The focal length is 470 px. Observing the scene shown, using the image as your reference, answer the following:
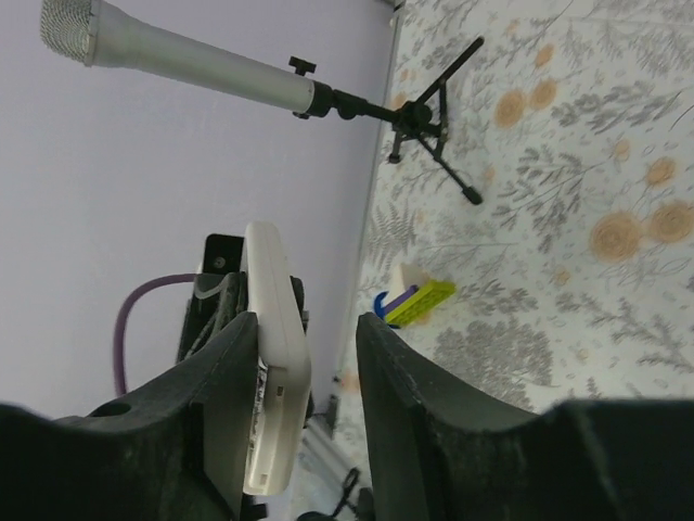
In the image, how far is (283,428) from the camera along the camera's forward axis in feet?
0.436

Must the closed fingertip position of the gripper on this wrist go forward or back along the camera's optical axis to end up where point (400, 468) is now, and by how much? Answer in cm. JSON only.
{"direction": "back", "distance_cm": 7.1}

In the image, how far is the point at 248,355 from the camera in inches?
4.70

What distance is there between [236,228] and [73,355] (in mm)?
295

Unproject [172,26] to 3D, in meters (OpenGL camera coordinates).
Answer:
(-0.246, 0.329, -0.642)

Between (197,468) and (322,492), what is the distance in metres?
0.731

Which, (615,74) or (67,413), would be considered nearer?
(615,74)

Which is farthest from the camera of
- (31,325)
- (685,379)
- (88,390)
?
(88,390)

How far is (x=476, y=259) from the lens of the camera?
501 millimetres

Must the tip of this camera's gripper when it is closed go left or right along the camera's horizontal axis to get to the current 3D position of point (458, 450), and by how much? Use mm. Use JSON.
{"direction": "right", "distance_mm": 23}

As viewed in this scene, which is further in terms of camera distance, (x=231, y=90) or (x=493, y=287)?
(x=493, y=287)

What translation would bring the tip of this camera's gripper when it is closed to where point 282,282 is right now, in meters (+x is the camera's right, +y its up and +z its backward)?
(-0.012, 0.012, -0.023)

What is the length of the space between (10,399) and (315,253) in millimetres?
488

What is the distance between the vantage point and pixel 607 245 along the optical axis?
14.89 inches

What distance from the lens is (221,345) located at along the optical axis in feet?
0.359

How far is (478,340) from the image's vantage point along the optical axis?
48.2 cm

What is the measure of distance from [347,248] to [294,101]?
416 millimetres

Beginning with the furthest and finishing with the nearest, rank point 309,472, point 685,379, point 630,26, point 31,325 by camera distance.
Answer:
point 309,472
point 31,325
point 630,26
point 685,379

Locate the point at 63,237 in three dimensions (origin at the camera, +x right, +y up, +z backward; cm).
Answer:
(-38.6, 3.2, -60.7)

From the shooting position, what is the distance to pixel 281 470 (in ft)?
0.455

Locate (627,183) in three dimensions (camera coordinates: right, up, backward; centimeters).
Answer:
(21.2, 5.8, -37.1)

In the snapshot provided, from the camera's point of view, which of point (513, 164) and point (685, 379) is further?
point (513, 164)

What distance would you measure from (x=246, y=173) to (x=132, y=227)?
0.613 ft

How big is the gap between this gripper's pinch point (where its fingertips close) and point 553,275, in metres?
0.328

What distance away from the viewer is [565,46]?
1.439ft

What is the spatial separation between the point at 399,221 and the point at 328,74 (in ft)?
0.972

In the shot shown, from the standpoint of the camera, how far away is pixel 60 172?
596 mm
